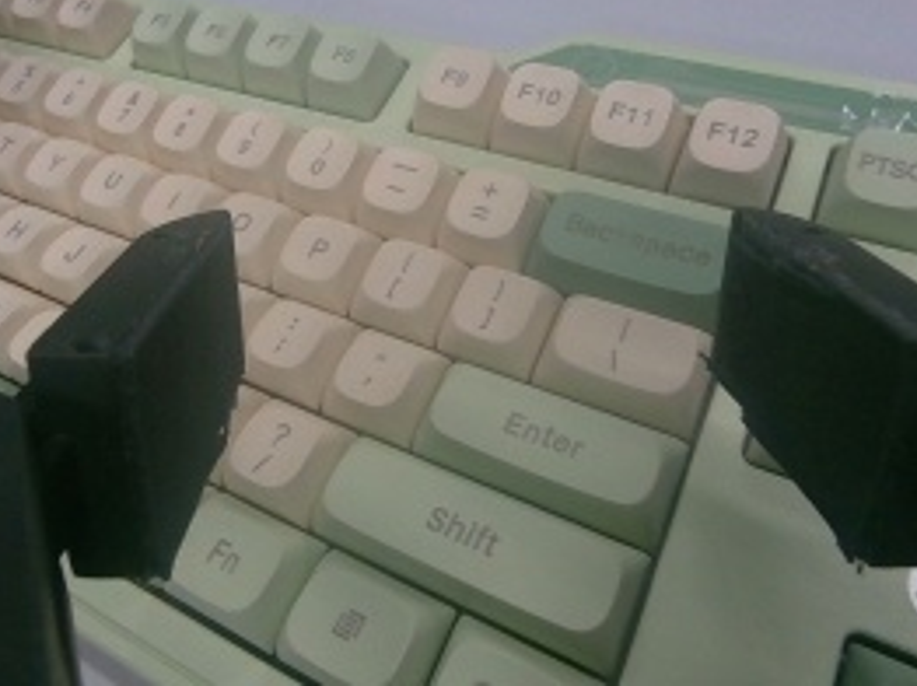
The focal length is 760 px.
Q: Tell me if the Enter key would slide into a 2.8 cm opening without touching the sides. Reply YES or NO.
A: YES.
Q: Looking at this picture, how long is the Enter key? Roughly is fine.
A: Around 4 cm, longest side.
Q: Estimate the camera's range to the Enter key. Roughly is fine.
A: It's roughly 12 cm from the lens.
